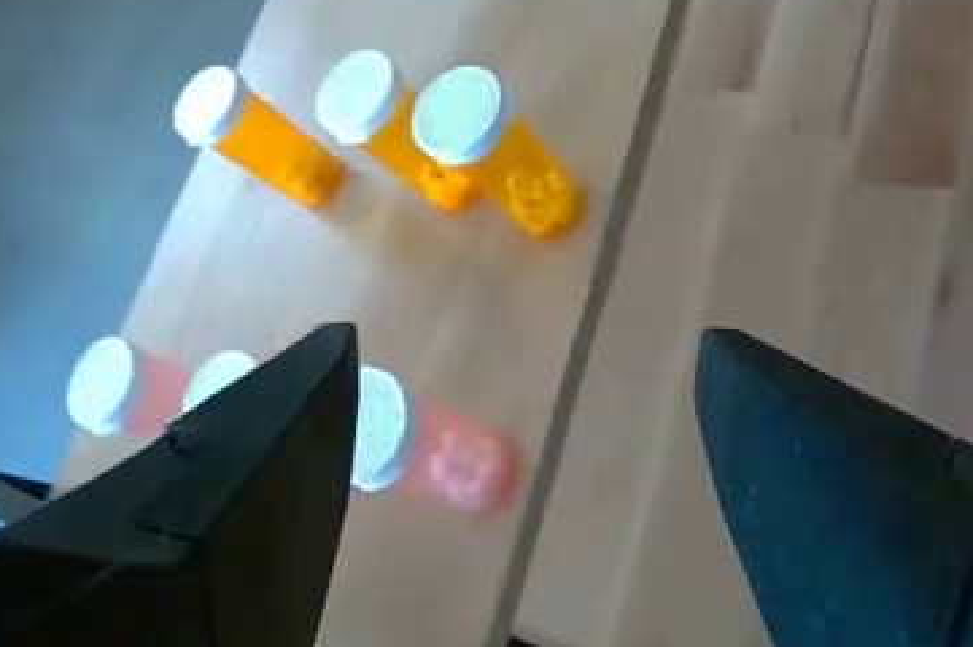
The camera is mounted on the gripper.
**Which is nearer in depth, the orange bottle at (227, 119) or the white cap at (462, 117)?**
white cap

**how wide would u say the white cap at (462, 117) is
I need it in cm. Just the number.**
2.6

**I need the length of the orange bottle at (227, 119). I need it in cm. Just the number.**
6.3

